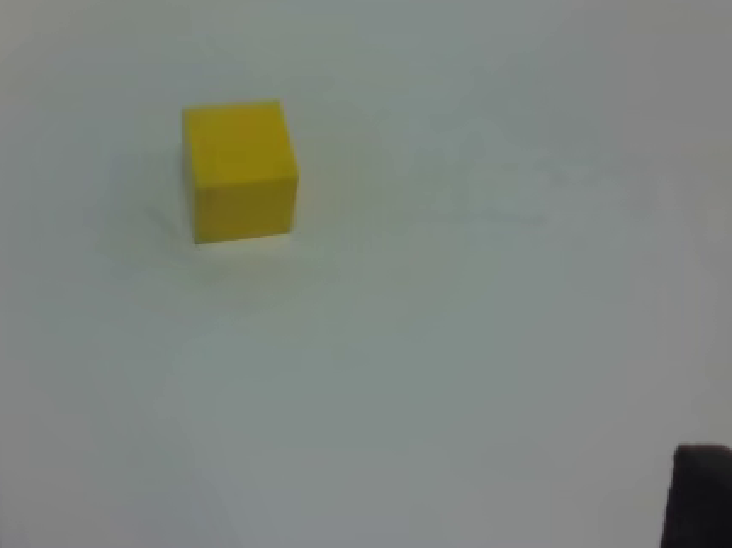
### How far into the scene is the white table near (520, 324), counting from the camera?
Approx. 40.2 cm

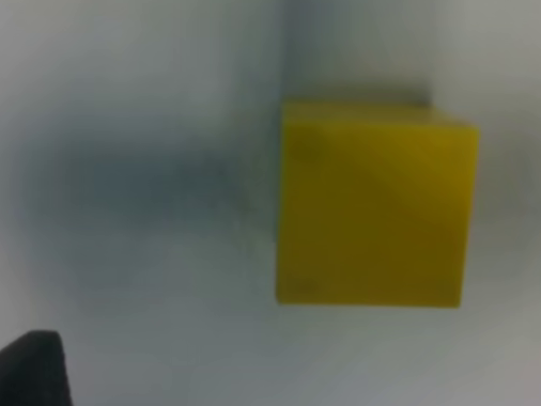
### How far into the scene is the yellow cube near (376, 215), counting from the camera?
Approx. 13.1 cm

